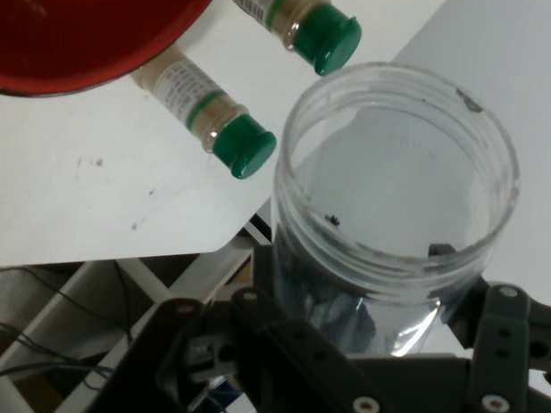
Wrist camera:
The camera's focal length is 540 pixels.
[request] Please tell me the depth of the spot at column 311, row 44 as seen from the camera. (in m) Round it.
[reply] 0.31 metres.
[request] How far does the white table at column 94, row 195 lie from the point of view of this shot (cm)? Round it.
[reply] 43 centimetres.
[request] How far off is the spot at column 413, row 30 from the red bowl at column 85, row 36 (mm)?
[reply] 563 millimetres.
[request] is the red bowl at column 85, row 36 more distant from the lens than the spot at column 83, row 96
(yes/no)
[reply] No.
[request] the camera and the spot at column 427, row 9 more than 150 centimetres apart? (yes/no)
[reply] No.
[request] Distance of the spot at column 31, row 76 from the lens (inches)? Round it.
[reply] 9 inches.
